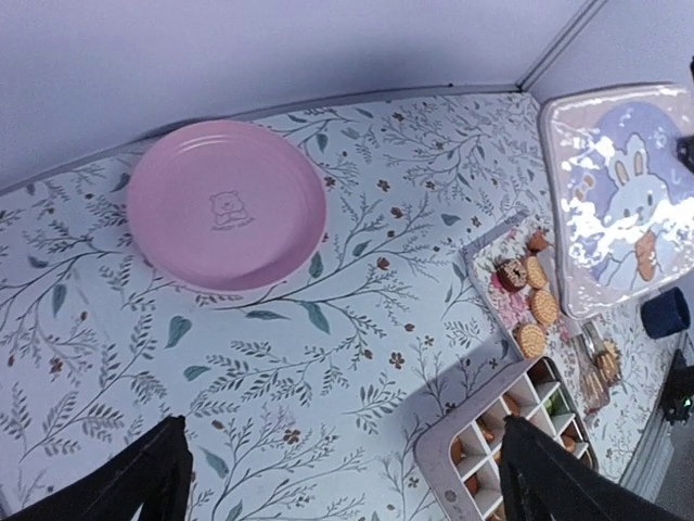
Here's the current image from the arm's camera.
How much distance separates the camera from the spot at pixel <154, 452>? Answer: The spot at pixel <154, 452> sits about 7.3 centimeters away.
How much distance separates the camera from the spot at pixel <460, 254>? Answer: The spot at pixel <460, 254> sits about 44.7 centimeters away.
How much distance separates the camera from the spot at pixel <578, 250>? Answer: The spot at pixel <578, 250> sits about 23.5 centimeters away.
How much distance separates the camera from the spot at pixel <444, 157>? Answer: The spot at pixel <444, 157> sits about 51.9 centimeters away.
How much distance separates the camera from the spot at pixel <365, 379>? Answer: The spot at pixel <365, 379> sits about 33.5 centimeters away.
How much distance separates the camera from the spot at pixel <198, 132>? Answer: The spot at pixel <198, 132> sits about 35.8 centimeters away.
